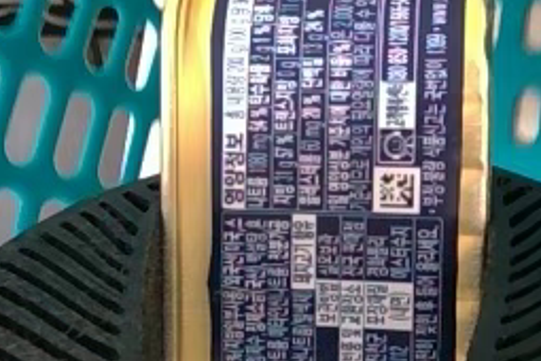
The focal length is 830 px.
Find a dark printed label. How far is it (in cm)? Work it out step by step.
Position in the image: (340, 69)
Endpoints: (217, 240), (455, 248)
Size in pixels = sqrt((455 - 217)**2 + (248 - 240)**2) = 238 px
Actual size ~ 3.4 cm
Distance = focal length * actual size / size in pixels = 830 * 3.4 / 238 = 11.9 cm
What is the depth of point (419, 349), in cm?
11.8
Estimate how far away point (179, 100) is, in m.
0.122
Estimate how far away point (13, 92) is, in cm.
22.4
